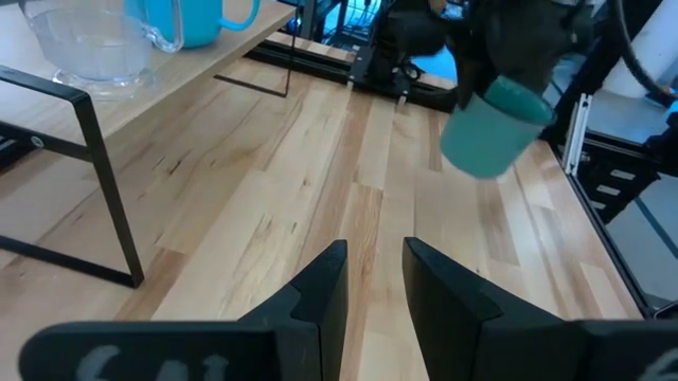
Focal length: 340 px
point (32, 38) camera distance ... 27 cm
point (163, 62) distance from lens ... 29 cm
point (548, 110) depth from viewpoint ... 40 cm
nearer item, point (37, 272) vs point (320, 232) ... point (37, 272)
3D distance between point (163, 62) and point (548, 110) ... 41 cm
lens-to-point (355, 198) distance ... 44 cm
